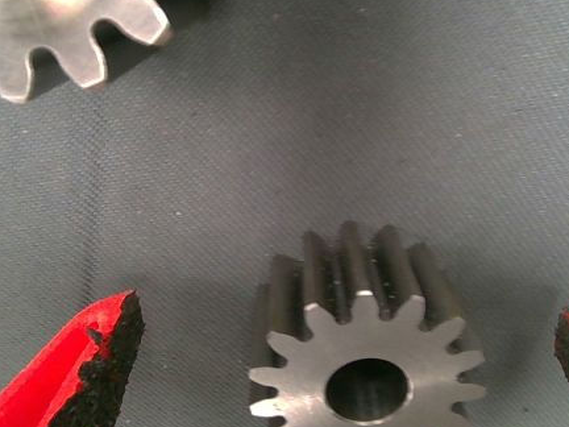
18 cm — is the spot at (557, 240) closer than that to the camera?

Yes.

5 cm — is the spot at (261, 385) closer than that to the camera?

No.

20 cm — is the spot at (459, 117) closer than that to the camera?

Yes.

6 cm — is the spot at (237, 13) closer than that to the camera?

No.

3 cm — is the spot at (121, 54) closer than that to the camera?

No.

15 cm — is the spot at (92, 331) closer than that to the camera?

Yes.

